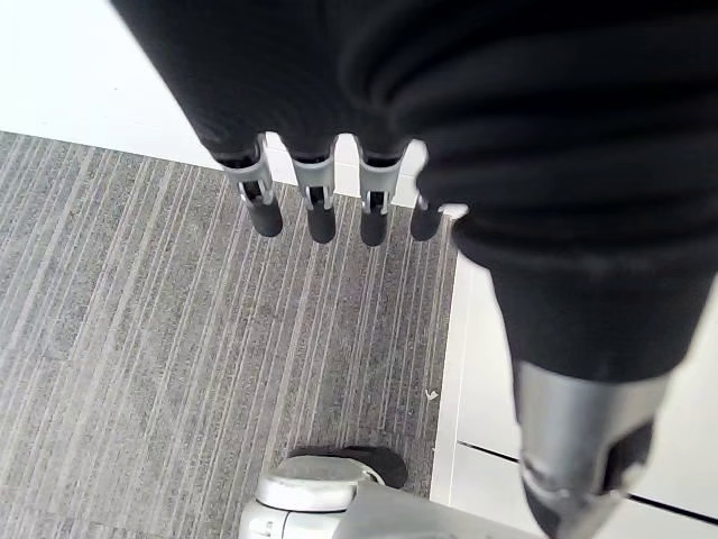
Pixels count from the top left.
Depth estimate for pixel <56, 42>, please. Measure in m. 0.448 meters
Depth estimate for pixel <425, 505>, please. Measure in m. 0.255 meters
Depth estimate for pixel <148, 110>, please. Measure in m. 0.562 meters
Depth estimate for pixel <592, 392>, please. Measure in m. 0.077 meters
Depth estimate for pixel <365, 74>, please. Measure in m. 0.064 meters
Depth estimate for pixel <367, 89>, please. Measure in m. 0.068 meters
